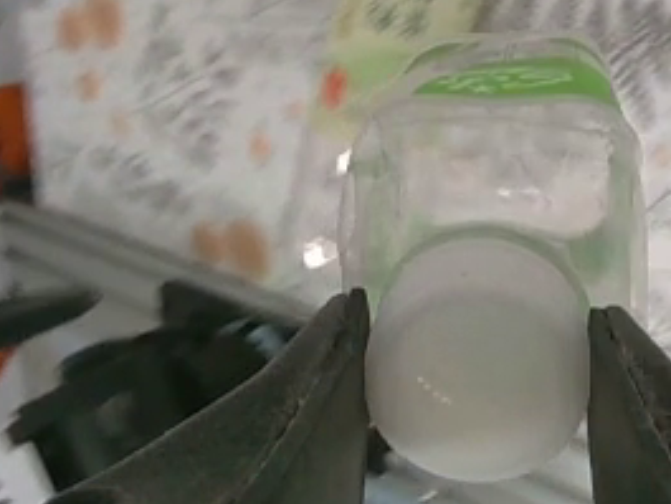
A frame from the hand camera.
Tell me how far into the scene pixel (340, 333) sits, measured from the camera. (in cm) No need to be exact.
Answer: 13 cm or so.
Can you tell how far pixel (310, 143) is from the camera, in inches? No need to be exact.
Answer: 22 in from the camera.
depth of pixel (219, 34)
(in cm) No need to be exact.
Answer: I'd say 58 cm.
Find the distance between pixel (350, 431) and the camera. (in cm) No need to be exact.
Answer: Looks like 12 cm.
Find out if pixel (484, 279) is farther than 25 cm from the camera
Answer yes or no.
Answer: no
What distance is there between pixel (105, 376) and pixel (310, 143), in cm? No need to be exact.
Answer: 16 cm or so.
